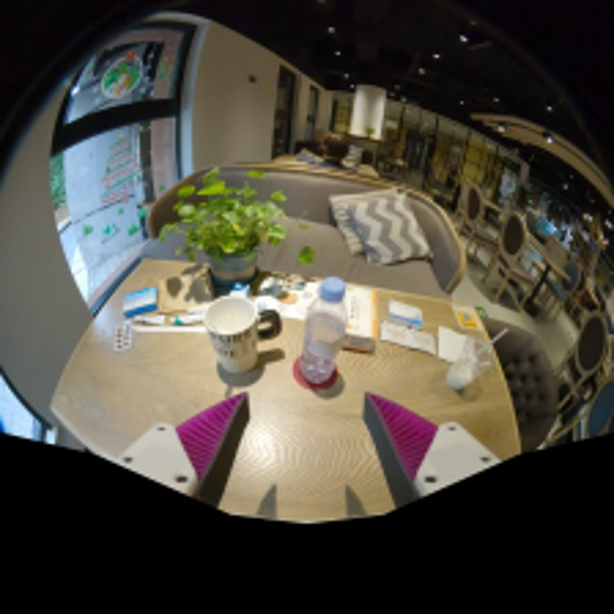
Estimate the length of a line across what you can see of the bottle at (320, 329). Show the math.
Real size ~ 5.9 cm
Opposite edges: (304, 325), (344, 335)
Apparent size = sqrt((344 - 304)**2 + (335 - 325)**2) = 41 px
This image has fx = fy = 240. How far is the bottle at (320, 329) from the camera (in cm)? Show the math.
Distance from the camera = focal length * real size / apparent size = 240 * 5.9 / 41 = 34.5 cm
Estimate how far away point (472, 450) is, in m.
0.066
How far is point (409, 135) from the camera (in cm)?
432.6
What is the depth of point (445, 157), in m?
4.415
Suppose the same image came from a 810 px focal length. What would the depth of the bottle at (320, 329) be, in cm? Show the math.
Distance from the camera = focal length * real size / apparent size = 810 * 5.9 / 41 = 116.6 cm
